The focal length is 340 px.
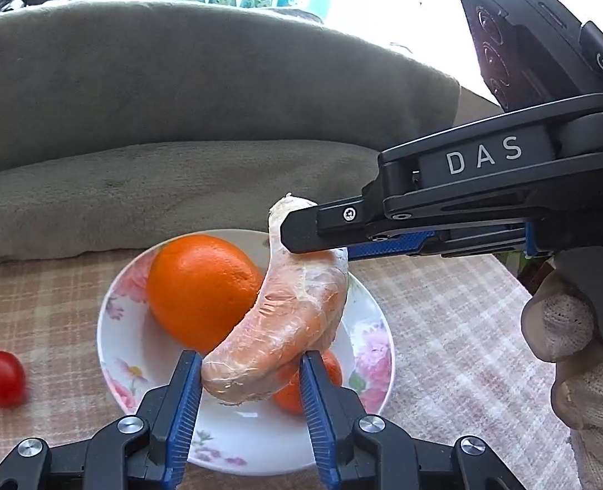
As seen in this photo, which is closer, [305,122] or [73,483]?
[73,483]

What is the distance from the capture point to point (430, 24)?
1.19 m

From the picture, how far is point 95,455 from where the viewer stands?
0.178 ft

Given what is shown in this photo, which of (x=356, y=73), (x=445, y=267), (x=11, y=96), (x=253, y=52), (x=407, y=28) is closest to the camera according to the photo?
(x=11, y=96)

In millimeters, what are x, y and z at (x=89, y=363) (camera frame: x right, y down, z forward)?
(-129, 73, 172)

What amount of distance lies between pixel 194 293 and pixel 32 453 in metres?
0.12

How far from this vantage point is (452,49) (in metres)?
1.35

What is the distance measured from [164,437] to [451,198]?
90 mm

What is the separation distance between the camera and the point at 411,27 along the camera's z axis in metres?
1.22

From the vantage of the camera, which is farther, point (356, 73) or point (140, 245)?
point (356, 73)

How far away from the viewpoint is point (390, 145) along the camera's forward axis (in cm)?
41.0

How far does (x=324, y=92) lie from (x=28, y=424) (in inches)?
14.44

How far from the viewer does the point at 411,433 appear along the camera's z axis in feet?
0.63

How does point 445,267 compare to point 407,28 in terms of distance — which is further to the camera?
point 407,28

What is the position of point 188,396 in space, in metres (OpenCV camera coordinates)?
(-0.031, 0.043, 0.087)

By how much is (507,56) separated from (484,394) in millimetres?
239

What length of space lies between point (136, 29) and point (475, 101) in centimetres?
47.7

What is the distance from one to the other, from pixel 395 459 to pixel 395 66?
38.5 centimetres

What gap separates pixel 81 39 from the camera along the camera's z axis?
0.18 m

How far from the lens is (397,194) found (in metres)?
0.09

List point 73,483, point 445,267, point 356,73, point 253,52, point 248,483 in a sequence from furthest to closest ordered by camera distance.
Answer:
point 445,267 > point 356,73 > point 253,52 > point 248,483 > point 73,483

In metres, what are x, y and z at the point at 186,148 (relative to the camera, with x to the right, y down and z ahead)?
(-0.095, -0.084, 0.271)

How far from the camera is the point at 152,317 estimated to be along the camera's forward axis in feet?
0.64
